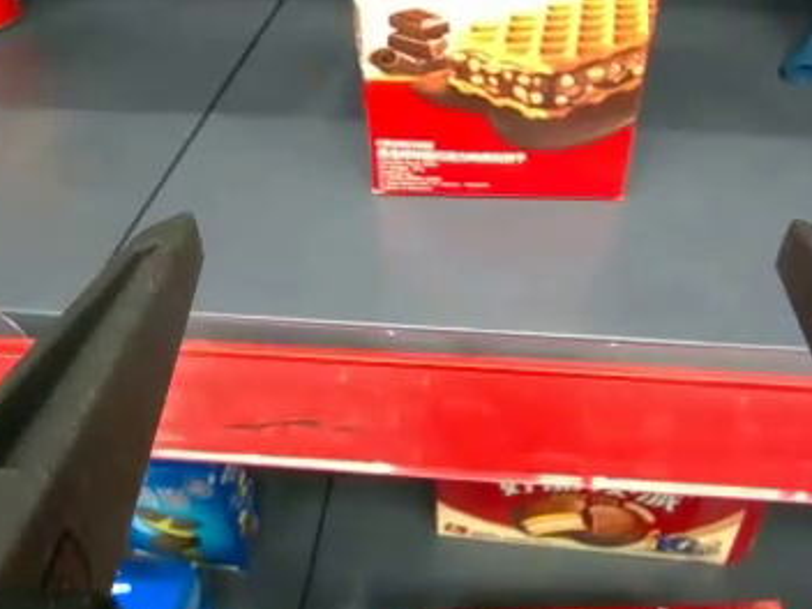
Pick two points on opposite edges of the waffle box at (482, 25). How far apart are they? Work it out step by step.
Real size ≈ 10.8 cm
Edges: (358, 25), (656, 25)
Size in pixels = 656 - 358 = 298 px
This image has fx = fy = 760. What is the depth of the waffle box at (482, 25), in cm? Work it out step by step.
Distance = focal length * real size / size in pixels = 760 * 10.8 / 298 = 27.5 cm
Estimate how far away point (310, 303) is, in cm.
26.0
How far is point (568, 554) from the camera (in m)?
0.65
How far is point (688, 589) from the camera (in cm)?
62.3
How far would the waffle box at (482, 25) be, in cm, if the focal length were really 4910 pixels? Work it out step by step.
Distance = focal length * real size / size in pixels = 4910 * 10.8 / 298 = 177.9 cm
